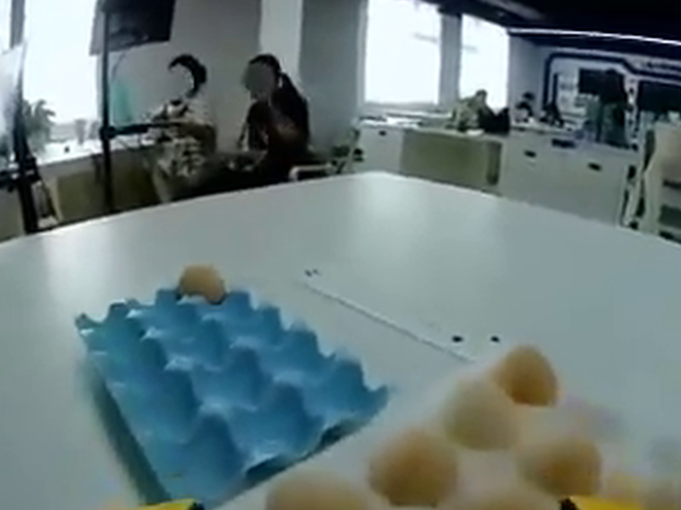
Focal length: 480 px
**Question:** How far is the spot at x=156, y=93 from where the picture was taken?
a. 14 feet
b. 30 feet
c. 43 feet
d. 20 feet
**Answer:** a

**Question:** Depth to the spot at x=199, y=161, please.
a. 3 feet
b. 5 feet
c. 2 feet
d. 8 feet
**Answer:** d

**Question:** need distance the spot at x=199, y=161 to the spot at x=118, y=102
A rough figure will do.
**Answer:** 2 feet.

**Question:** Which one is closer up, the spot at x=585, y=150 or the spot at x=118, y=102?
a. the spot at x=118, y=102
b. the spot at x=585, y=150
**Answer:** a

